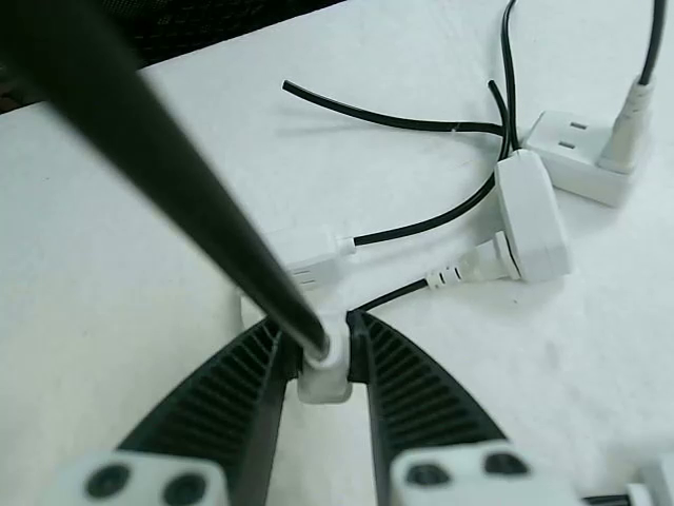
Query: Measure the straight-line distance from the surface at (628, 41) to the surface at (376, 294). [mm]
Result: Somewhere around 197 millimeters.
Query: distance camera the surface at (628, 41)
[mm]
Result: Around 258 millimeters.
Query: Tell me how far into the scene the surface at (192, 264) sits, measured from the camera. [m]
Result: It's roughly 0.253 meters from the lens.
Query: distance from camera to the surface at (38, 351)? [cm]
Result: Roughly 24.7 centimeters from the viewpoint.
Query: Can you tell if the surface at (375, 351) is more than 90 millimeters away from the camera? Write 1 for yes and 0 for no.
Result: 1
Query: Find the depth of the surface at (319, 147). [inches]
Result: Looks like 10.7 inches.
